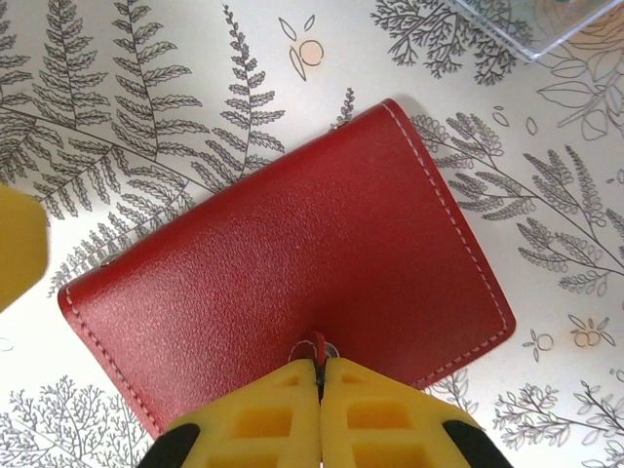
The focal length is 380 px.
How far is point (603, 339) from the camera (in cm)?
12.7
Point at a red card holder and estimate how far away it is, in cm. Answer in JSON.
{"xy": [292, 263], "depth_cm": 10.9}
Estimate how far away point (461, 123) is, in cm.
11.7
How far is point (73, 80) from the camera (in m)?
0.110
